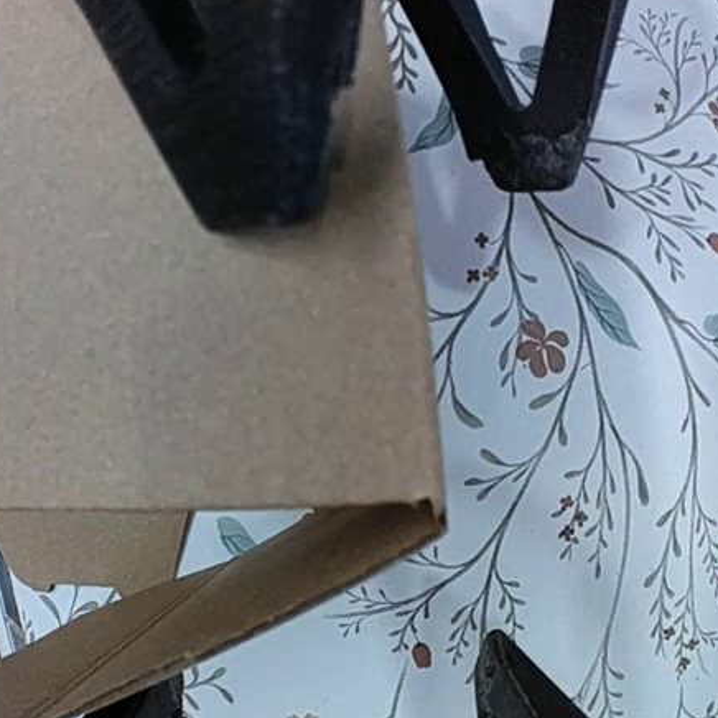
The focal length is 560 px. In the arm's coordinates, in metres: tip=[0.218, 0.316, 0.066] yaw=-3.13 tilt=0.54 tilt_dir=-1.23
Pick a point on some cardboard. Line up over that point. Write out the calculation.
Cardboard: at (94, 369)
Spot straight below the gripper: (366, 578)
Offset right in the picture ≈ -0.016 m
Offset up in the picture ≈ 0.051 m
Picture right, in the arm's axes = (cos(yaw), sin(yaw)) = (cos(-3.13), sin(-3.13)) = (-1.000, -0.012)
Picture up, in the arm's axes = (-sin(yaw), cos(yaw)) = (0.012, -1.000)
Move = offset right × picture right + offset up × picture up = -0.016 × (-1.000, -0.012) + 0.051 × (0.012, -1.000) = (0.017, -0.051) m
Goal = tip + move = (0.218, 0.316) + (0.017, -0.051) = (0.235, 0.265) m
Distance to move = √(0.017² + (-0.051)²) = 0.054 m
Lined up already (within 0.02 m)? 0.054 ≥ 0.02, so no
